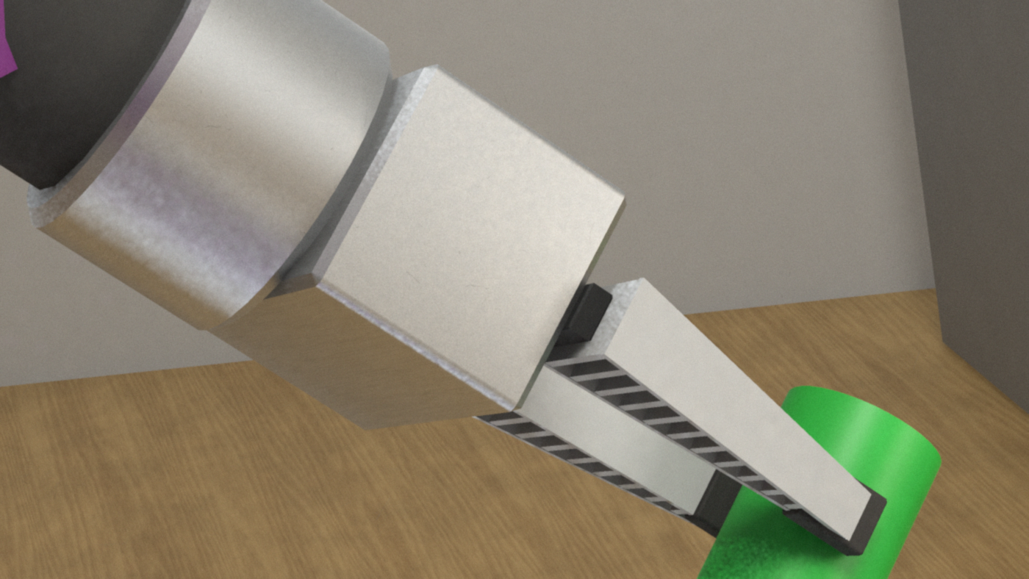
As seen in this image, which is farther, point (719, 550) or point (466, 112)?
point (719, 550)

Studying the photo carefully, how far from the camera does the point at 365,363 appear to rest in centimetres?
65.1

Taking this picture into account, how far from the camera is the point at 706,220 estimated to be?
296.3cm

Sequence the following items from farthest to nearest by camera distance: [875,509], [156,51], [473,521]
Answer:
[473,521] > [875,509] > [156,51]

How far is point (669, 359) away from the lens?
64.0cm

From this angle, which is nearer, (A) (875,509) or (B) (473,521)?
(A) (875,509)

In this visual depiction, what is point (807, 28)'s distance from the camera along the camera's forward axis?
2.873 m

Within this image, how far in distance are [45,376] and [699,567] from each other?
0.902m

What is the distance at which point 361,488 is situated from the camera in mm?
2759

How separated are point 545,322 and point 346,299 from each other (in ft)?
0.146

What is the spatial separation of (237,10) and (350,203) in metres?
0.046

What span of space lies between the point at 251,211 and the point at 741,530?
5.73 inches

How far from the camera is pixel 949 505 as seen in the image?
8.297ft

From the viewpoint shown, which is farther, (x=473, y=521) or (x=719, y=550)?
(x=473, y=521)

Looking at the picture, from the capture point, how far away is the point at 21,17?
23.97 inches

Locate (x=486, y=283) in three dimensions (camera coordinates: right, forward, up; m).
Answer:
(-0.006, 0.630, 0.001)

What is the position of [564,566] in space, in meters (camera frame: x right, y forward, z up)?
(0.042, 2.546, -0.232)

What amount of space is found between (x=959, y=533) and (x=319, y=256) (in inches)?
75.40

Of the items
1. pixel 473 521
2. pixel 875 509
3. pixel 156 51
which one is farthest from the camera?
pixel 473 521

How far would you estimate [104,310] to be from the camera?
309.0 cm

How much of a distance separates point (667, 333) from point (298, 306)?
0.077 m

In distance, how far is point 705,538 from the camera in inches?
100.34

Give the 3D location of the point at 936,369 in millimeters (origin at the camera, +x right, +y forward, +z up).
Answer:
(385, 2782, -74)
